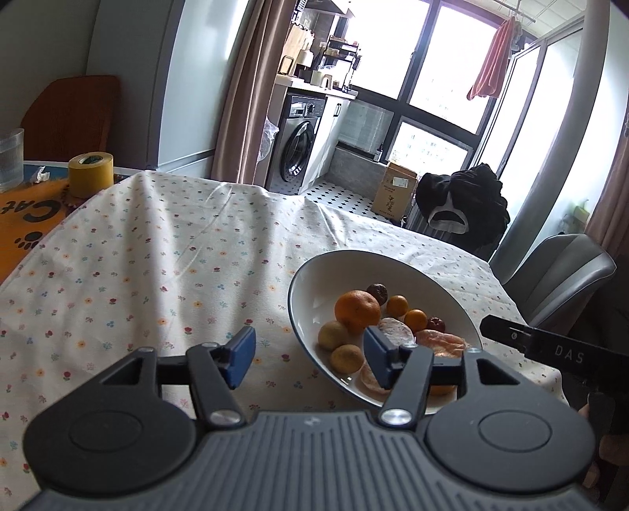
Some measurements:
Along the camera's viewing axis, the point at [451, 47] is 1898 mm out.
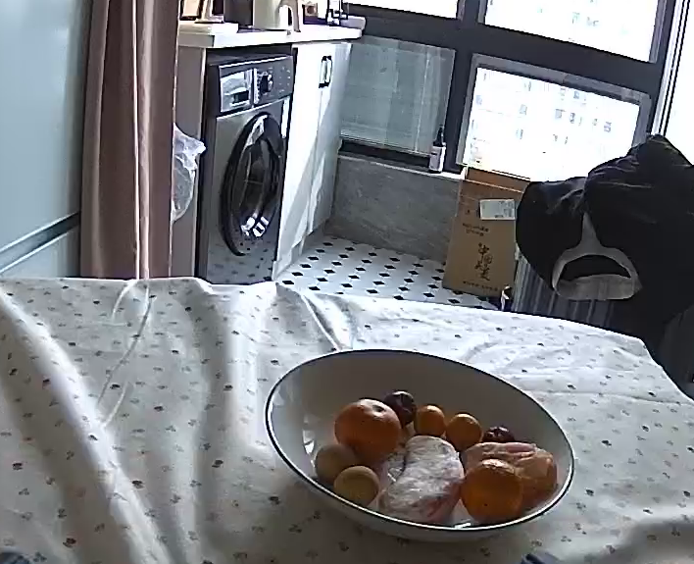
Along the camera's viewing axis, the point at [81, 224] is 1391 mm out.
